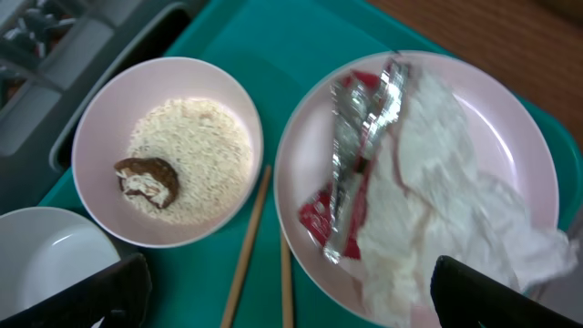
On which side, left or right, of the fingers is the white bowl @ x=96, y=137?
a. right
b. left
b
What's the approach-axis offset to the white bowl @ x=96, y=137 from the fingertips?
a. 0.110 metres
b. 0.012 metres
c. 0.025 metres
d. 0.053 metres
a
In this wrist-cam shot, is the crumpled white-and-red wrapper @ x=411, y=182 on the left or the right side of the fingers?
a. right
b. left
a
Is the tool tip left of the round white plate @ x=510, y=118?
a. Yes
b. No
a
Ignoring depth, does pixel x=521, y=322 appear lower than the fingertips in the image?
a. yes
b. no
a
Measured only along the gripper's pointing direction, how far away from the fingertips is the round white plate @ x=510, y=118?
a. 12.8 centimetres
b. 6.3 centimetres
a
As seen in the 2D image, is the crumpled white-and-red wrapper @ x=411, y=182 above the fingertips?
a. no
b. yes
b
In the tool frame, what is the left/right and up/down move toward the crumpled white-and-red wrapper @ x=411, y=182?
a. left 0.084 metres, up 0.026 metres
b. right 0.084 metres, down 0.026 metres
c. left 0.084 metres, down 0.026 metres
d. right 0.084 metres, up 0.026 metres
b
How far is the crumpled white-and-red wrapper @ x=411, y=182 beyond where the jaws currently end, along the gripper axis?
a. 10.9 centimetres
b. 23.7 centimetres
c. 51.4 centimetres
a
